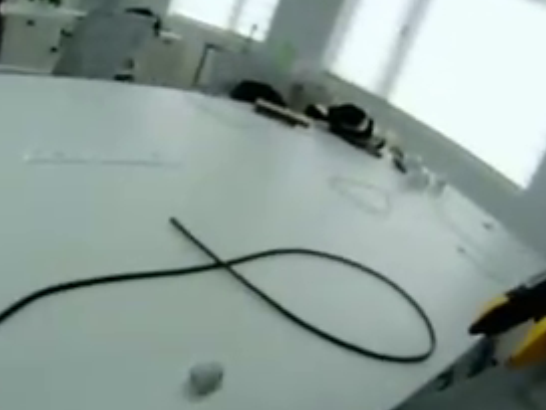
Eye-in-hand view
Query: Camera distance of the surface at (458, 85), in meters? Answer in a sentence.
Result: It's 2.40 meters away.
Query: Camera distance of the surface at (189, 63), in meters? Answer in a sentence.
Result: It's 3.56 meters away.
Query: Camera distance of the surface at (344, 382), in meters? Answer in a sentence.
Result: It's 0.44 meters away.
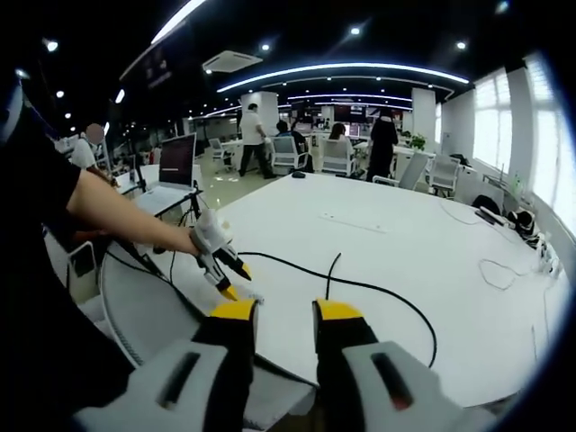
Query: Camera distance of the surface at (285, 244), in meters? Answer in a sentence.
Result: It's 0.64 meters away.
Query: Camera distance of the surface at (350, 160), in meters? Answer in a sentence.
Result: It's 2.71 meters away.
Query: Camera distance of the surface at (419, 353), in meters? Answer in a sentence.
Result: It's 0.24 meters away.
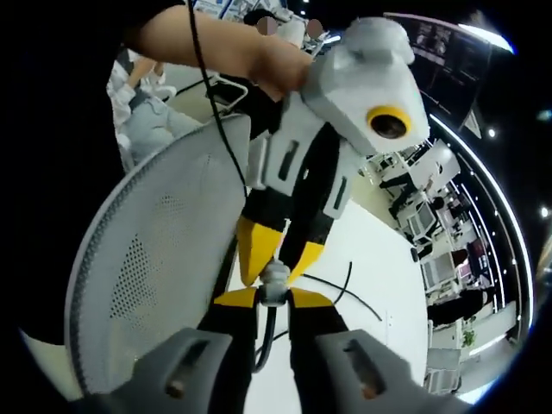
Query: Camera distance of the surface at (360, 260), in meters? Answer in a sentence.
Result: It's 0.56 meters away.
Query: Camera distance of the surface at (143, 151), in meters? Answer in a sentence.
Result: It's 0.47 meters away.
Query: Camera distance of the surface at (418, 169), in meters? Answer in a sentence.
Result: It's 2.87 meters away.
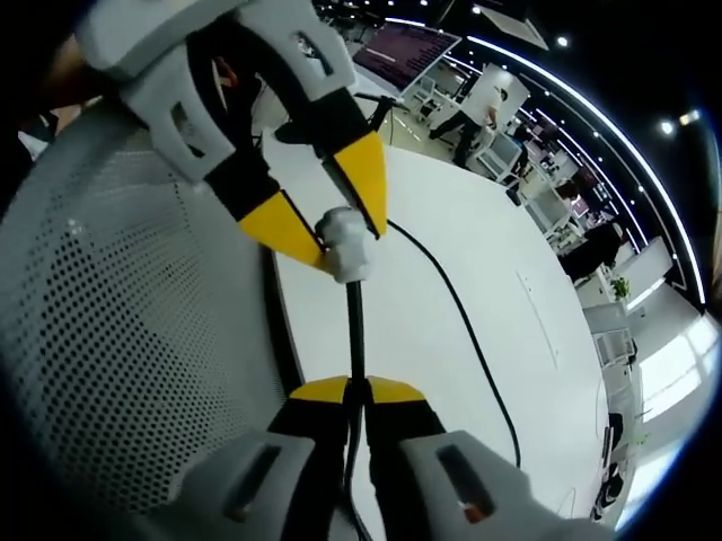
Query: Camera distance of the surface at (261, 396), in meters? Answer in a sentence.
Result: It's 0.20 meters away.
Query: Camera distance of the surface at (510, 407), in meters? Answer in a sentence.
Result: It's 0.30 meters away.
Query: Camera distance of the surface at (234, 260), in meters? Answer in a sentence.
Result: It's 0.26 meters away.
